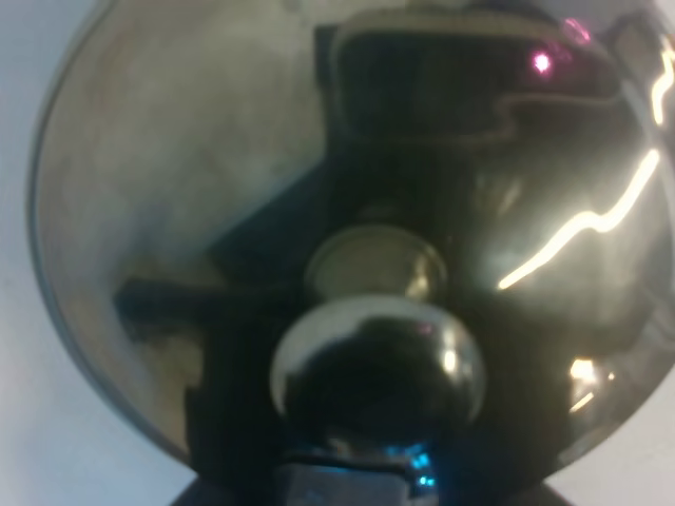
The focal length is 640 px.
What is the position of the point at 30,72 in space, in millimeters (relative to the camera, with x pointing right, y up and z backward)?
(-83, 48, -176)

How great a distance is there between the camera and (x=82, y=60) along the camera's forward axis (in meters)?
0.175

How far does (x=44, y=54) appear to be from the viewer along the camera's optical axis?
17.3 centimetres

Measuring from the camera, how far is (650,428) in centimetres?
20.8

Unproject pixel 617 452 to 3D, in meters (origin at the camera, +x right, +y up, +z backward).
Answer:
(0.093, -0.067, -0.214)

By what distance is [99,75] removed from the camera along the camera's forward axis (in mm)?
174

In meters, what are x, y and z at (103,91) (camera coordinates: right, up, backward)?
(-0.063, 0.043, -0.174)

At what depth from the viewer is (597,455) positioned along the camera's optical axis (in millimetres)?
214

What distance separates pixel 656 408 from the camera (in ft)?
0.670

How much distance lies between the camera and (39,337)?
8.05 inches

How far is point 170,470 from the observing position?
226 millimetres

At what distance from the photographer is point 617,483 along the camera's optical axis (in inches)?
8.65
